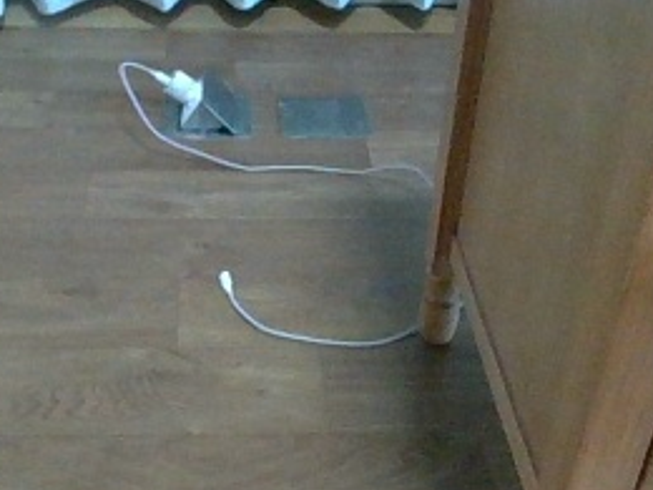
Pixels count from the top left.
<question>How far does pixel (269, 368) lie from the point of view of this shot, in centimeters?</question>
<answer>Roughly 94 cm.</answer>
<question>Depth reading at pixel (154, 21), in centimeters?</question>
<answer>Pixel (154, 21) sits about 166 cm away.</answer>
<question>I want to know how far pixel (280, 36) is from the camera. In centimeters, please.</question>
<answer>164 cm, roughly.</answer>
